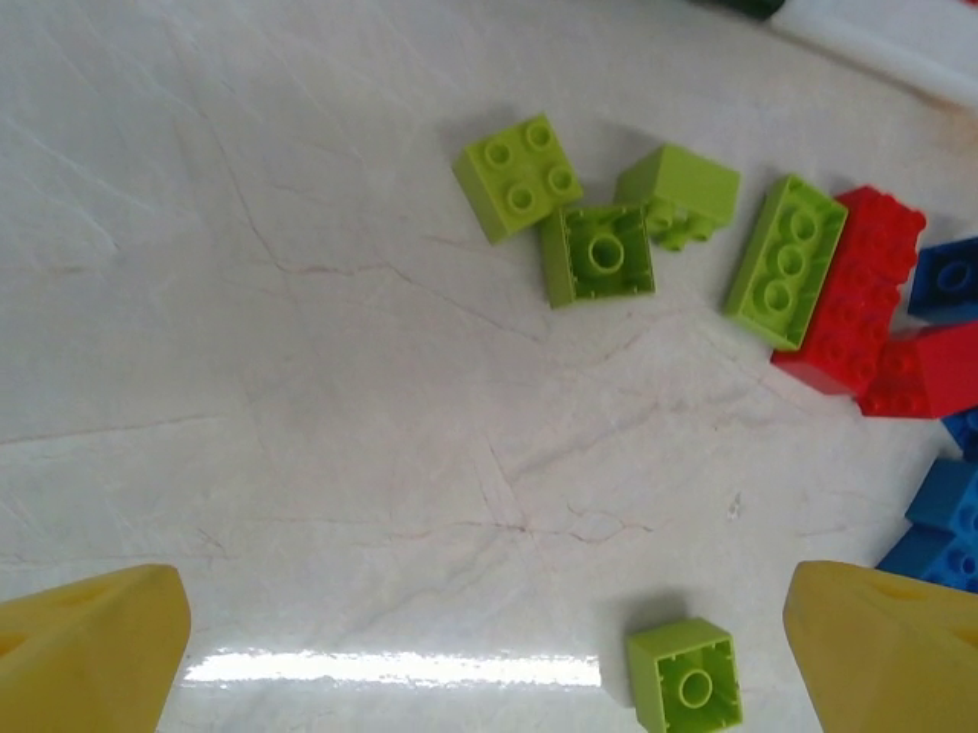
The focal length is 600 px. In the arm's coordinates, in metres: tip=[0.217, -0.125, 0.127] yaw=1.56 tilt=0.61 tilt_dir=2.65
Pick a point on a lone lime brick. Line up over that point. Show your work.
Lone lime brick: at (683, 683)
Spot straight below the gripper: (379, 501)
Gap right in the image ≈ 0.106 m
Gap up in the image ≈ -0.068 m
Image right, in the arm's axes = (cos(yaw), sin(yaw)) = (cos(1.56), sin(1.56)) = (0.011, 1.000)
Image up, in the arm's axes = (-sin(yaw), cos(yaw)) = (-1.000, 0.011)
Move = gap right × image right + gap up × image up = 0.106 × (0.011, 1.000) + (-0.068) × (-1.000, 0.011) = (0.069, 0.105) m
Goal = tip + move = (0.217, -0.125) + (0.069, 0.105) = (0.286, -0.020) m
Length of the move = √(0.069² + 0.105²) = 0.126 m
Lined up before the move (within 0.02 m)? 0.126 ≥ 0.02, so no
